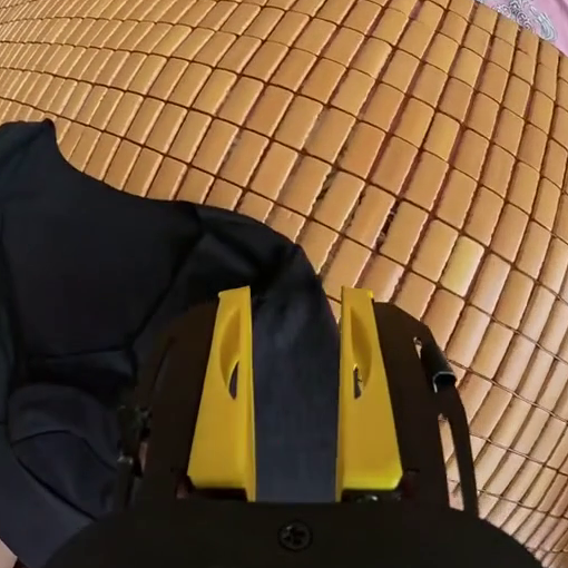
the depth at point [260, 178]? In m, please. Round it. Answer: 0.18 m.
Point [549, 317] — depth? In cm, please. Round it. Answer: 16 cm.
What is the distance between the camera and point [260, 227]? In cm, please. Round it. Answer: 18 cm.
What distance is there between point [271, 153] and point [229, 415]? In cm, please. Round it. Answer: 15 cm.
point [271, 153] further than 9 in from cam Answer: No.
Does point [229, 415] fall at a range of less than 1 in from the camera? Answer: No.
